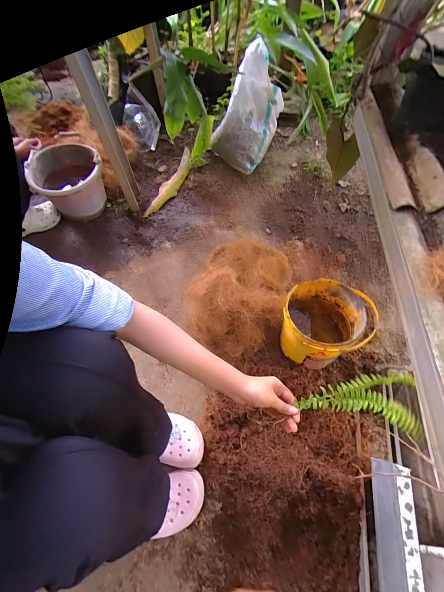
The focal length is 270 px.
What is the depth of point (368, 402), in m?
0.454
